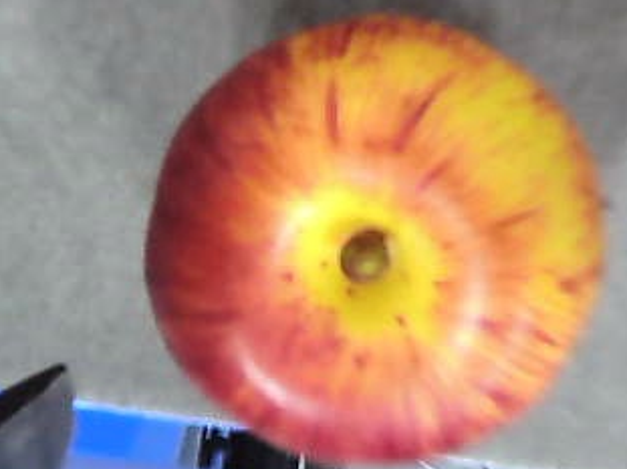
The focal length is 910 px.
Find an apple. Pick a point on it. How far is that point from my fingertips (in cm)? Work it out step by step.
Where the fingertips would meet: pixel (398, 389), depth ~ 13.4 cm
Apple: pixel (375, 236), depth ~ 13.0 cm
Forward = object depth - fingertip depth = 13.0 - 13.4 = -0.4 cm
Right of the fingertips ~ -0.3 cm
Down from the fingertips ~ -2.3 cm
Total distance = sqrt(forward**2 + right**2 + down**2) = sqrt((-0.4)**2 + (-0.3)**2 + (-2.3)**2) = 2.4 cm
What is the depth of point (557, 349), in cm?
13.8
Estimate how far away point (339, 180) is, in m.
0.127
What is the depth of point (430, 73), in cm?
12.9
